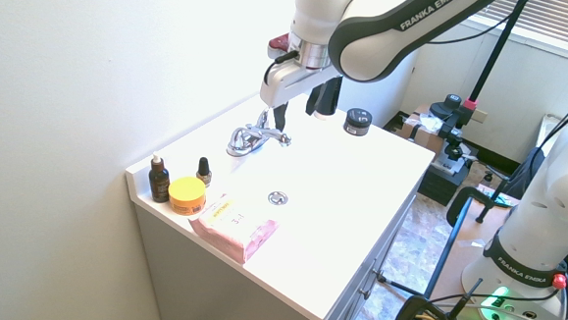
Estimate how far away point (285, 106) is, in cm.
74.1
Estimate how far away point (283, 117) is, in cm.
76.2
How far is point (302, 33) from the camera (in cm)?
62.9
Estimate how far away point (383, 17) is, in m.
0.502
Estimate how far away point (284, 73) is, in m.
0.652
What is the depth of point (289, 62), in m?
0.663
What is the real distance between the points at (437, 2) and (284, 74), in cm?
26.6
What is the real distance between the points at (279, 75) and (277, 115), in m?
0.130
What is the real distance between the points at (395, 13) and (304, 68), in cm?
22.0
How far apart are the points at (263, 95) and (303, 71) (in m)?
0.083
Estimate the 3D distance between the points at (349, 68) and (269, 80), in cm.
16.4
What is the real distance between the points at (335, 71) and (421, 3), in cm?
30.3
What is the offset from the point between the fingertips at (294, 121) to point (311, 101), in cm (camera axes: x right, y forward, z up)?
3.5, -0.8, 4.0
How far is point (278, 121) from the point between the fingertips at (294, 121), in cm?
5.8
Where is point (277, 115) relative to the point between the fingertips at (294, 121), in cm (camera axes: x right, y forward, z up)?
-3.4, -6.0, 0.1
